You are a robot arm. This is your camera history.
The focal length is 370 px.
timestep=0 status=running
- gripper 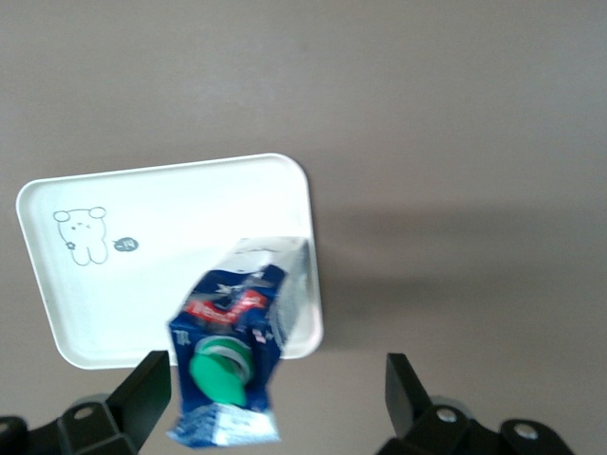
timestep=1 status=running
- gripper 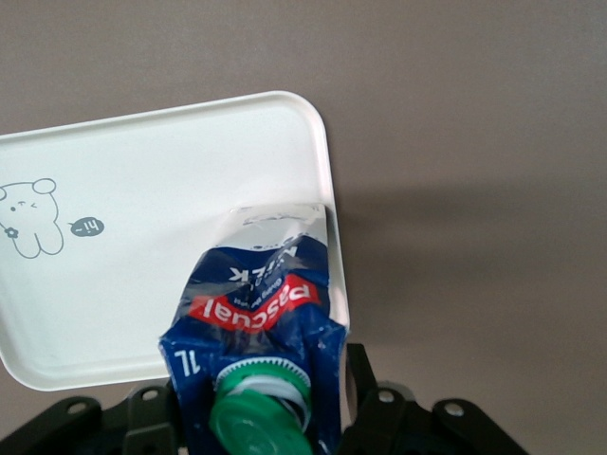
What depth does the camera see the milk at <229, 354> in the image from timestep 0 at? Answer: approx. 190mm
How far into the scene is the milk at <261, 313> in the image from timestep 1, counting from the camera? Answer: approx. 121mm
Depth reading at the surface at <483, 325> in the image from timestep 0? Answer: approx. 387mm
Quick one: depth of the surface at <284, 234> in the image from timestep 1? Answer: approx. 183mm
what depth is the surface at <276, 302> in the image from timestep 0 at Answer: approx. 231mm
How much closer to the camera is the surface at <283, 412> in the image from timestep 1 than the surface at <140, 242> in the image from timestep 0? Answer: 287mm
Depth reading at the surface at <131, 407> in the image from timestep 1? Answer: approx. 109mm
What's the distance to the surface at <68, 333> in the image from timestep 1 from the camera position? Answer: approx. 318mm
